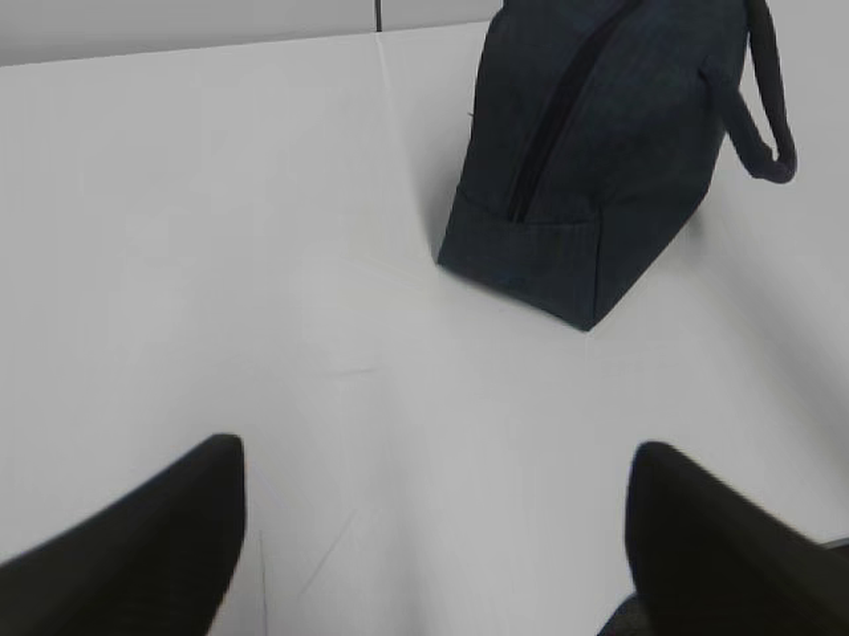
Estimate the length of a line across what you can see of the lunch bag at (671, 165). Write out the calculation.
Actual size ≈ 18.9 cm
Endpoints: (463, 165), (796, 165)
Size in pixels = 796 − 463 = 333 px
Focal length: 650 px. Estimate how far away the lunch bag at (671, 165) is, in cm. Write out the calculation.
Depth = focal length × actual size ÷ size in pixels = 650 × 18.9 ÷ 333 = 36.9 cm
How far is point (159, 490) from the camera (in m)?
0.094
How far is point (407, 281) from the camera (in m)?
0.468
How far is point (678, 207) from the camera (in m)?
0.399
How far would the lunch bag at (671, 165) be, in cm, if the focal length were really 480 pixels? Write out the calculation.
Depth = focal length × actual size ÷ size in pixels = 480 × 18.9 ÷ 333 = 27.2 cm
